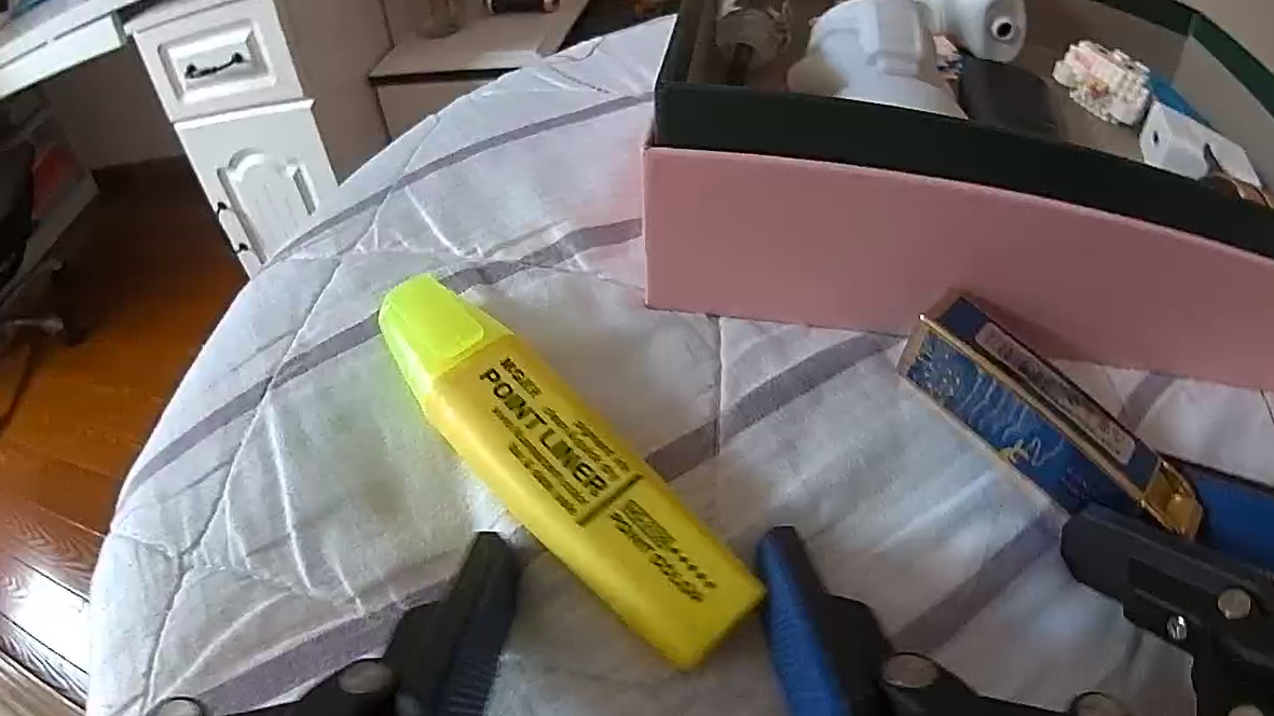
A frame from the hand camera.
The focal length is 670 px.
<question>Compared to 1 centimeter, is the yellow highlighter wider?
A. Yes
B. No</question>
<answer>A</answer>
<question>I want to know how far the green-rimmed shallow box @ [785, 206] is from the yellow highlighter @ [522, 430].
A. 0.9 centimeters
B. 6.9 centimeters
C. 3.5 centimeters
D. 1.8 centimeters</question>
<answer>B</answer>
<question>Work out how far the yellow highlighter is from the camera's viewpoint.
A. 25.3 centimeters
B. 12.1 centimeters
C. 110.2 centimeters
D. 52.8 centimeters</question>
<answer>B</answer>
